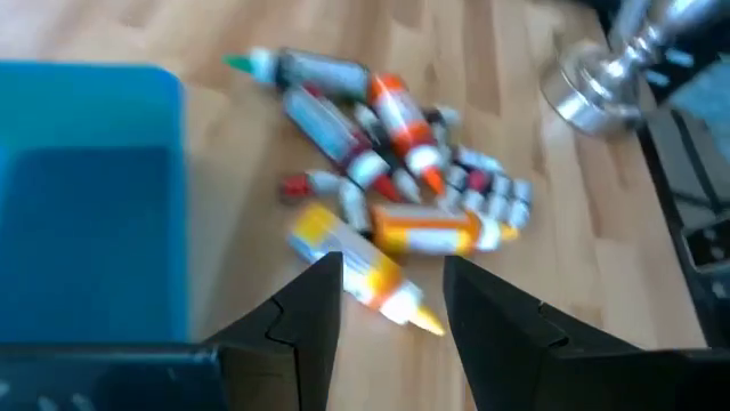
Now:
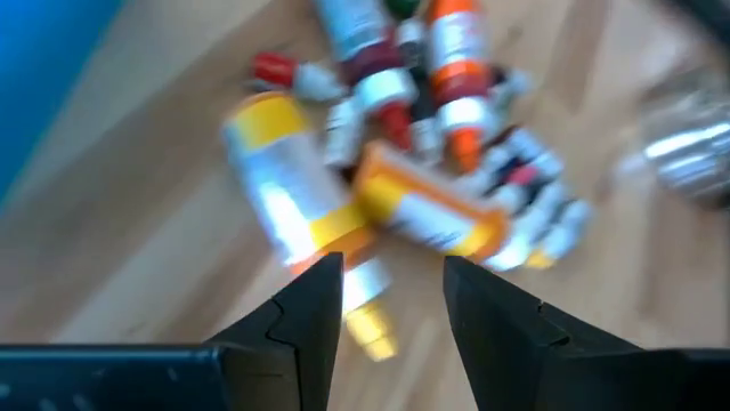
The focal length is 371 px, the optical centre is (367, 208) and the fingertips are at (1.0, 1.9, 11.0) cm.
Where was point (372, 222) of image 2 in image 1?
[395, 255]
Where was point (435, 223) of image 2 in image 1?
[432, 239]
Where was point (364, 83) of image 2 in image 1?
[352, 168]
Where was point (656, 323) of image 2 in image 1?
[610, 237]
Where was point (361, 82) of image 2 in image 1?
[351, 169]
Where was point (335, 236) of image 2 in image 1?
[382, 277]
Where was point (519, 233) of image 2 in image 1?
[489, 220]
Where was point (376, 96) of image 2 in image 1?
[364, 173]
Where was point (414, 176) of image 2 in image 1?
[410, 218]
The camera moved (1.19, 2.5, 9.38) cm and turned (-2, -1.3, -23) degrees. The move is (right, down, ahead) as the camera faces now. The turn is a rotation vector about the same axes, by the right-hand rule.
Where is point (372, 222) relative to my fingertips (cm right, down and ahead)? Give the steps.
Same point in image 1: (395, 255)
Lens distortion: small
Without the rotation = (395, 255) rotated by (2, 1.3, 23) degrees = (385, 251)
Shift in y = 251 - 222 = 29 px
Pixels from centre = 251 - 208 = 43 px
Depth = (focal length · move down - pixels from centre · move ahead) / shift = (371 · 2.5 - 43 · 9.38) / 29 = (927.5 - 403.34) / 29 = 524.16 / 29 = 18.1 cm
Right of the camera = (x - centre x) · depth / focal length = (372 - 367) · 18.1 / 371 = 0.2 cm
Down from the camera = (y - centre y) · depth / focal length = (222 - 208) · 18.1 / 371 = 0.7 cm
From the fingertips = (right, down, depth) - fingertips = (0.2, 0.7, 18.1) - (1.0, 1.9, 11.0) = (-0.8, -1.2, 7.1) cm
Between the fingers? no
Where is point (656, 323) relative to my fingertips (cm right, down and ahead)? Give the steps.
Same point in image 1: (610, 237)
Lens distortion: small
Without the rotation = (610, 237) rotated by (2, 1.3, 23) degrees = (592, 320)
Shift in x = 592 - 656 = -64 px
Pixels from centre = 592 - 367 = 225 px
Depth = (focal length · move right - pixels from centre · move ahead) / shift = (371 · 1.19 - 225 · 9.38) / (-64) = (441.49 - 2110.5) / (-64) = -1669.01 / (-64) = 26.1 cm
Right of the camera ≈ 20.6 cm
Down from the camera ≈ 8.2 cm
From the fingertips = (right, down, depth) - fingertips = (20.6, 8.2, 26.1) - (1.0, 1.9, 11.0) = (19.6, 6.3, 15.1) cm
Between the fingers? no
